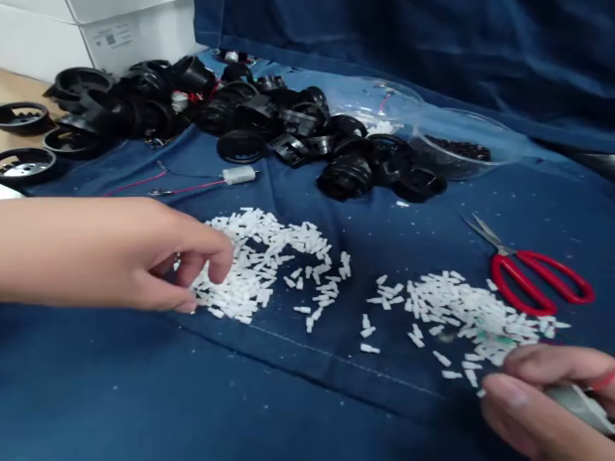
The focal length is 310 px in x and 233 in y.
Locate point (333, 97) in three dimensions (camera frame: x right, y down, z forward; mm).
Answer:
(44, -299, 494)

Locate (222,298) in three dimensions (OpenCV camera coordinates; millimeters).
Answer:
(-71, 72, 263)

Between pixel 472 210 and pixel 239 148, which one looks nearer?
pixel 239 148

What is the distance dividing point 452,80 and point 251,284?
0.430 m

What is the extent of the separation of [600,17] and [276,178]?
393 mm

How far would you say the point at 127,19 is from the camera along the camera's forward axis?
31.5 cm

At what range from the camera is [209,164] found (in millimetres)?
350

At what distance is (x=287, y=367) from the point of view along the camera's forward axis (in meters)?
0.252

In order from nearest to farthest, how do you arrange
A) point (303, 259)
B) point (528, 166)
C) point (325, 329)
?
point (325, 329) → point (303, 259) → point (528, 166)

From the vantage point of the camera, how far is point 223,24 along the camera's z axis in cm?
37.2

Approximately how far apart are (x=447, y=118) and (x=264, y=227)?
40.2 cm

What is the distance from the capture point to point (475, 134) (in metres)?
0.479

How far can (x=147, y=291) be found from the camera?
178 millimetres

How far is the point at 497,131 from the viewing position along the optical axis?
49.9 cm

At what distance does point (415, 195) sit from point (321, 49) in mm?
293

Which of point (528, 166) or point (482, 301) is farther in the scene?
point (528, 166)

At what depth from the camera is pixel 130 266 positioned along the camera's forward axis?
16.1cm

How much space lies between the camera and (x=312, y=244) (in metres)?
0.313

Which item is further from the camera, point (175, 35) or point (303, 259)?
point (175, 35)

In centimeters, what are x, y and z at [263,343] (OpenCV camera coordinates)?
(-3.5, 11.1, 25.6)

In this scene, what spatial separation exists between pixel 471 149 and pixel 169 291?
0.439 m

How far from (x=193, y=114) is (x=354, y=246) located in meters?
0.294

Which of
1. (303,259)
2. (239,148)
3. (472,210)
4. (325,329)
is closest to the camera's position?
(325,329)
